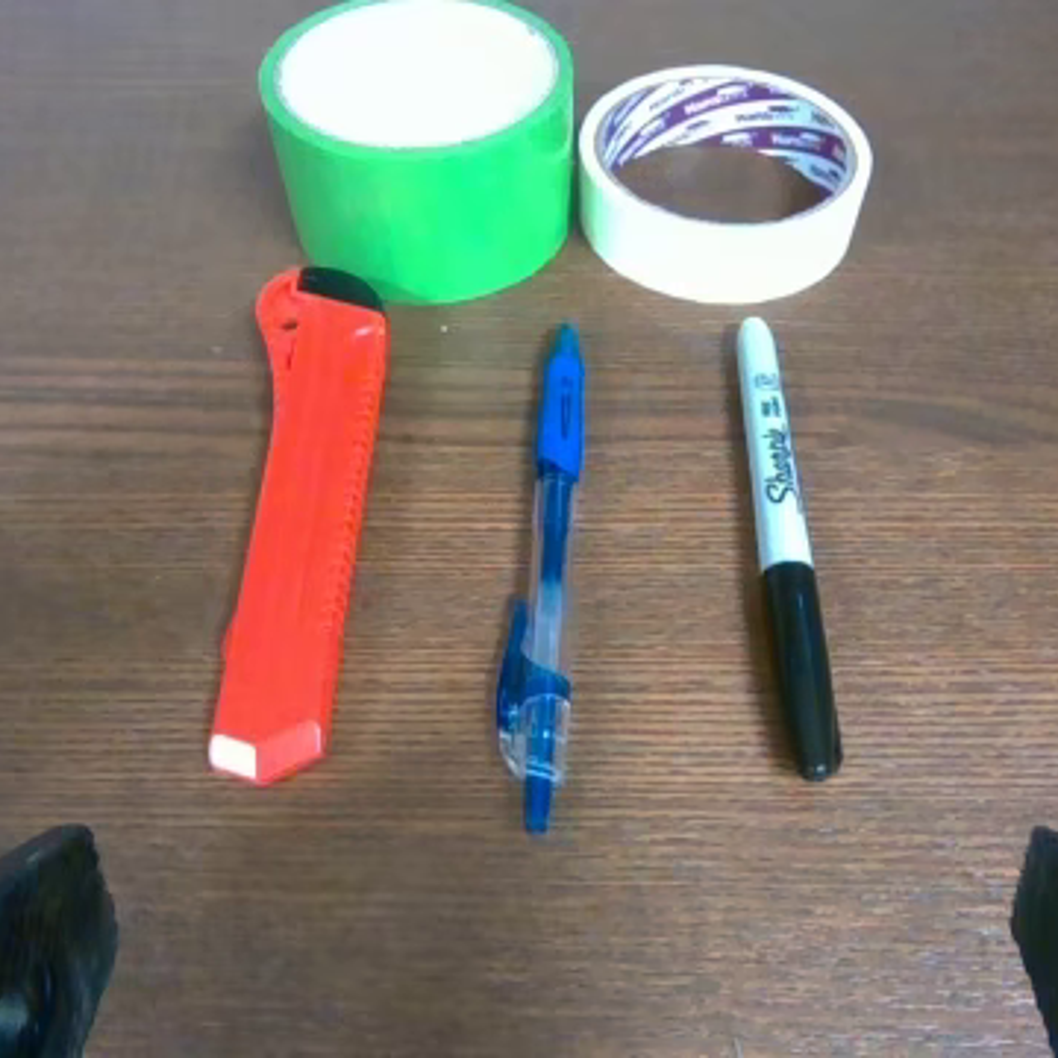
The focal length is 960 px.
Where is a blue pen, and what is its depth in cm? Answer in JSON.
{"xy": [530, 689], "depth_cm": 20.7}
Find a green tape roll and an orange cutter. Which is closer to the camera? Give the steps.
Green tape roll: pixel (412, 89), depth ≈ 31.3 cm
Orange cutter: pixel (321, 310), depth ≈ 26.2 cm
Depths: 26.2 < 31.3
Answer: orange cutter
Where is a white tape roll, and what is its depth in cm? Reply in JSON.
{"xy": [712, 263], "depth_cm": 27.8}
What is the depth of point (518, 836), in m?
0.196
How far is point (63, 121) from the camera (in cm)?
34.0
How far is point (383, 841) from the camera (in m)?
0.195
